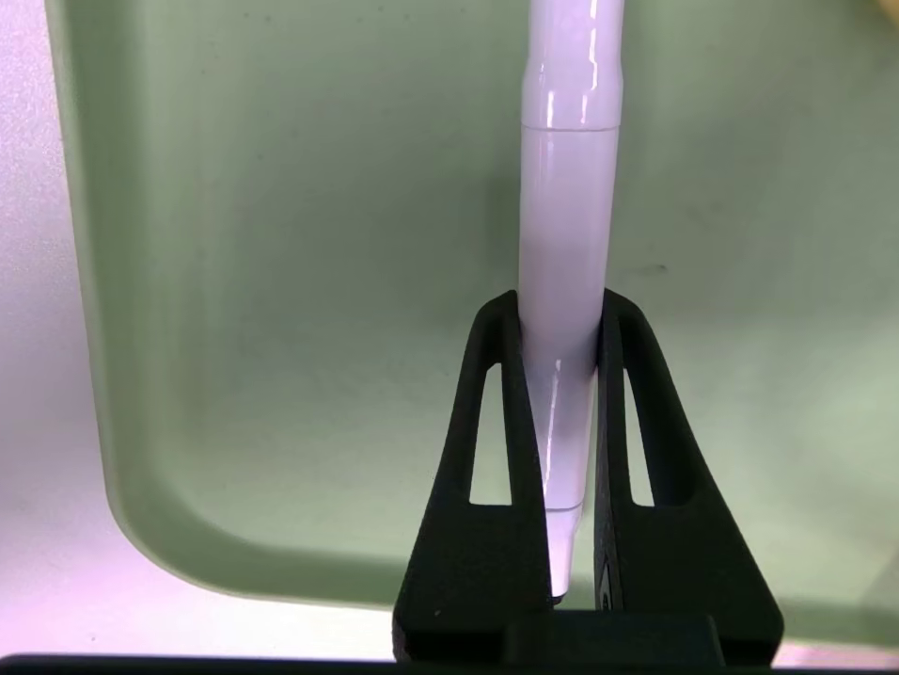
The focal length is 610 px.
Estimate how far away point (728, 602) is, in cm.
6.8
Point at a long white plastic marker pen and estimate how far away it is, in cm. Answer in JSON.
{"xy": [575, 75], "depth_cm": 9.2}
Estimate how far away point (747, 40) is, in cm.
11.2
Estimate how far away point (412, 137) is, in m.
0.116
